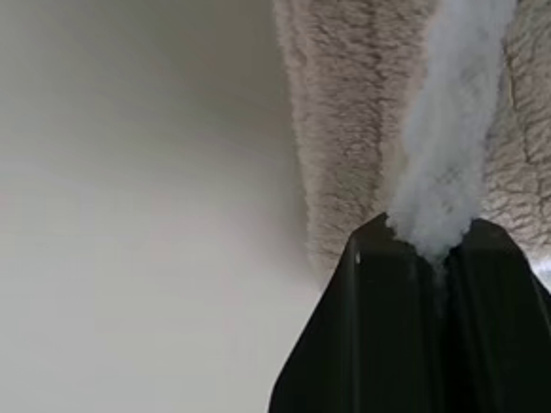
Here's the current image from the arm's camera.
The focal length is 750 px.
the point at column 355, row 55 depth from viewpoint - 4.0 inches
depth at the point at column 373, row 38 - 3.9 inches
the point at column 360, row 190 observed depth - 4.4 inches
the point at column 332, row 103 z distance from camera - 4.3 inches
the point at column 313, row 127 z-depth - 4.4 inches
estimated depth of the point at column 432, row 277 - 3.0 inches
